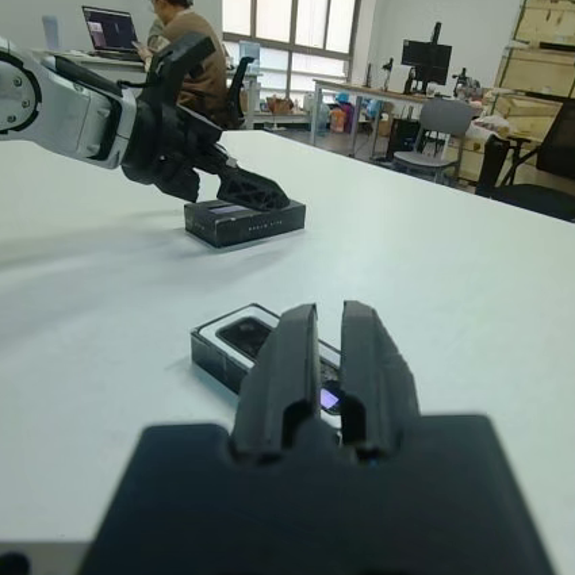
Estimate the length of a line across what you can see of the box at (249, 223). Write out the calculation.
True size: about 12.7 cm
Edges: (186, 223), (303, 223)
Size in pixels = 303 - 186 = 117 px
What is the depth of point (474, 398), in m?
0.239
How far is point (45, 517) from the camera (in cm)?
14.7
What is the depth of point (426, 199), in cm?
66.2
